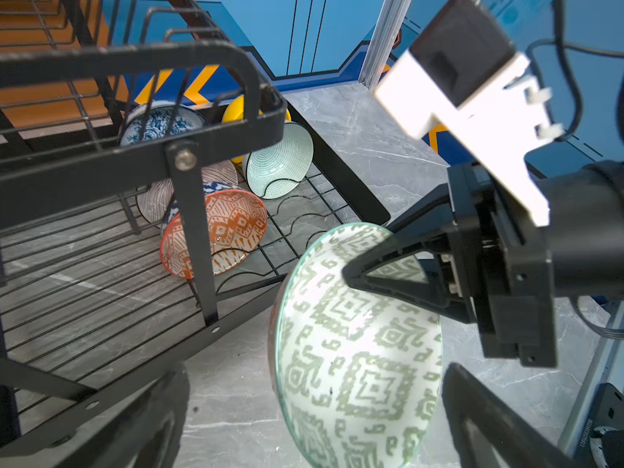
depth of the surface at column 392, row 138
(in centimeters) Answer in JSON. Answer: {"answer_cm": 59.7}
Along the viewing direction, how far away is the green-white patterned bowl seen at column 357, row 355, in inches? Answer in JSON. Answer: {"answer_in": 7.1}
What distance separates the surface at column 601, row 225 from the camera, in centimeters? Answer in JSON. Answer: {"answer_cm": 11.0}
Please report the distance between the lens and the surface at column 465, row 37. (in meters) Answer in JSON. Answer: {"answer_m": 0.093}
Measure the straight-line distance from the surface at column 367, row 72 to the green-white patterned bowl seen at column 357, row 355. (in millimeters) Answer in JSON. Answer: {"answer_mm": 755}
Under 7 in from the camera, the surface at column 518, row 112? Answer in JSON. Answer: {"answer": true}
